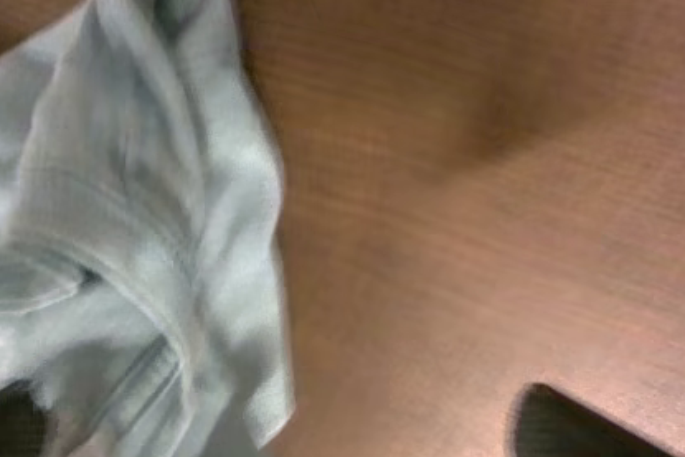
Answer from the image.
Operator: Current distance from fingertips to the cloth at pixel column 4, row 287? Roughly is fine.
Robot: Close to 0.09 metres.
